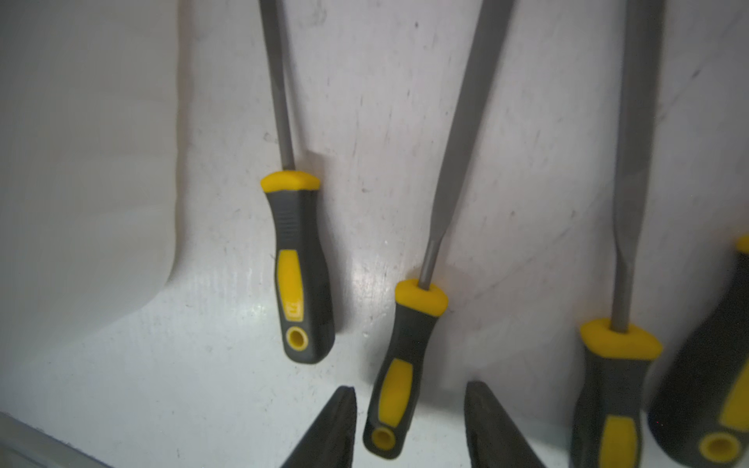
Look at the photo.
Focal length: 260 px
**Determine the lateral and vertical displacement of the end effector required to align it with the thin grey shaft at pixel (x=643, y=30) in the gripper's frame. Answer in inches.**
Right 2.4in, up 4.0in.

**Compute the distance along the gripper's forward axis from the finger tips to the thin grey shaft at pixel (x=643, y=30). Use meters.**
About 0.014m.

